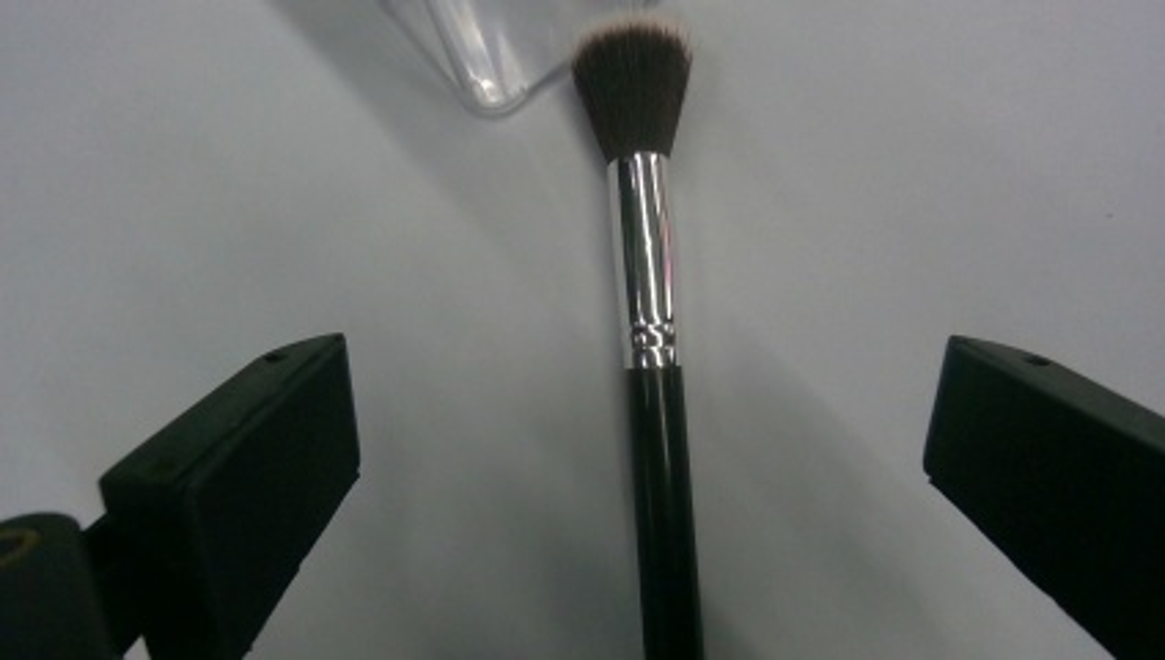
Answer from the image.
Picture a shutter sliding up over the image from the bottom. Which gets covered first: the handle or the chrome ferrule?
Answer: the handle
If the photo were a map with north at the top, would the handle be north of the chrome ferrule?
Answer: no
